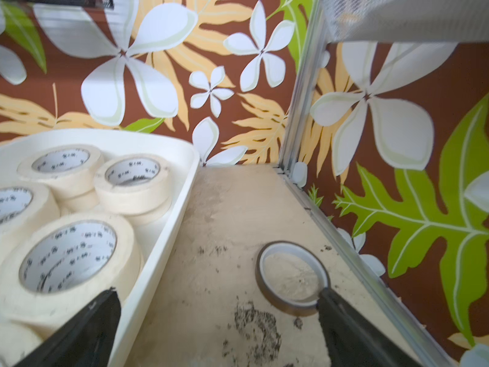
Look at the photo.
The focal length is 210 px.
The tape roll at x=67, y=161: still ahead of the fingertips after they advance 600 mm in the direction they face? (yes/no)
No.
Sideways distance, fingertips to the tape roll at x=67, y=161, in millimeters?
Left 274 mm.
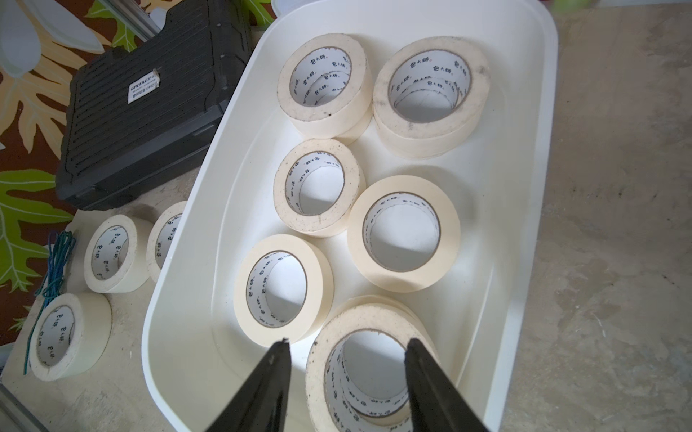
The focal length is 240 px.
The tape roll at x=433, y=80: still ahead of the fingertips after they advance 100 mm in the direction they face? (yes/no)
Yes.
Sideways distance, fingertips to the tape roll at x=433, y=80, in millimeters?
Right 110 mm.
